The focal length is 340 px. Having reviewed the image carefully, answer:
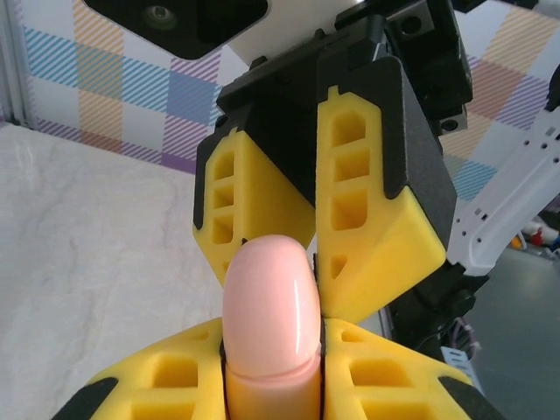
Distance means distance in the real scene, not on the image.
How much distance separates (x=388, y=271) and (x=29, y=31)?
0.791 m

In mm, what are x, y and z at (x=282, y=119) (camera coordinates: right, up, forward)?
(3, 38, 142)

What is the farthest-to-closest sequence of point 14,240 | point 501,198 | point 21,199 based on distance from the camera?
point 21,199
point 14,240
point 501,198

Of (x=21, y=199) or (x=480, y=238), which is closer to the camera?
(x=480, y=238)

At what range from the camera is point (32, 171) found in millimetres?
558

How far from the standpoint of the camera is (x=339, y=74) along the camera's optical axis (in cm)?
10.0

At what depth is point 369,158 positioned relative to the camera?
8.7cm

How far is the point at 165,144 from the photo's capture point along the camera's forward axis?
73.1 centimetres

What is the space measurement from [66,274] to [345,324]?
45.0 cm

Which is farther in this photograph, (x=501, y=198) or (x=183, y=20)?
(x=501, y=198)

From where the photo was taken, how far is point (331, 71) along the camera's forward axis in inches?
4.04

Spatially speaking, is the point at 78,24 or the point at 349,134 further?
the point at 78,24

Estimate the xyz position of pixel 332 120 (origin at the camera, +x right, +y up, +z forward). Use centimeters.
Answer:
(1.6, 2.6, 9.7)

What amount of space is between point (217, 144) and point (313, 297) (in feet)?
0.254

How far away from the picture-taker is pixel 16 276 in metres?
0.408

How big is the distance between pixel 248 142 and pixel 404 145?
5.8 centimetres

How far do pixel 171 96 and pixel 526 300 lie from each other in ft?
2.610

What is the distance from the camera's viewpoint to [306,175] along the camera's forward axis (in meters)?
0.151

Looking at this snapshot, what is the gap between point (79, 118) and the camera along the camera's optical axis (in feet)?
2.331

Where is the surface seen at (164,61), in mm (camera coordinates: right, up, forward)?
(-206, 277, 633)

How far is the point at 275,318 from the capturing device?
0.064 meters

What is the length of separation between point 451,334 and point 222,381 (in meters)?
0.579

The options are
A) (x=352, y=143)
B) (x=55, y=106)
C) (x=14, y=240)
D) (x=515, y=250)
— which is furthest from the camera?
(x=515, y=250)
